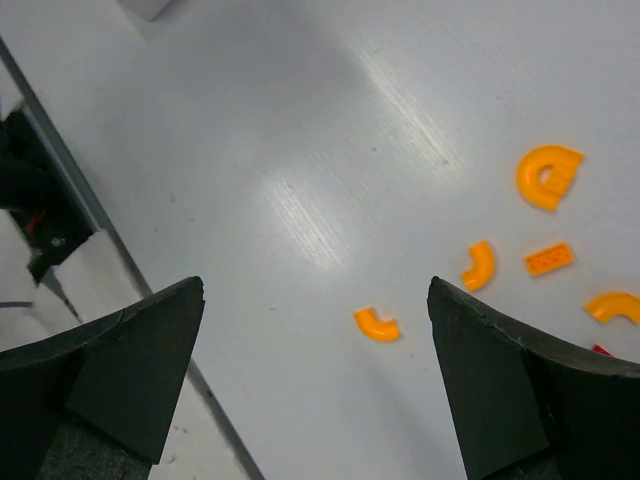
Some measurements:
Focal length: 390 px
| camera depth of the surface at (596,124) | 297 millimeters |
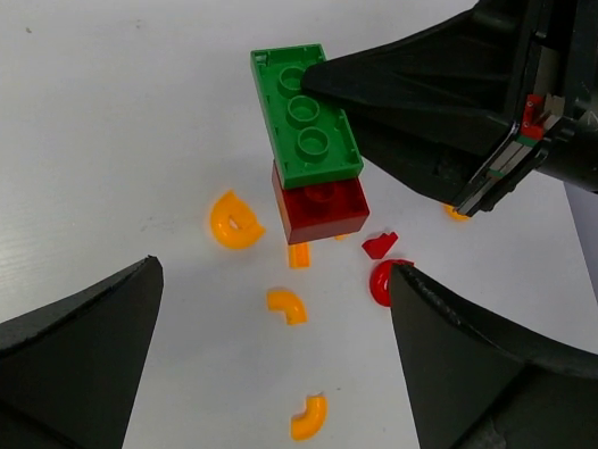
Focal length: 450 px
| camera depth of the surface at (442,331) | 99 millimeters |
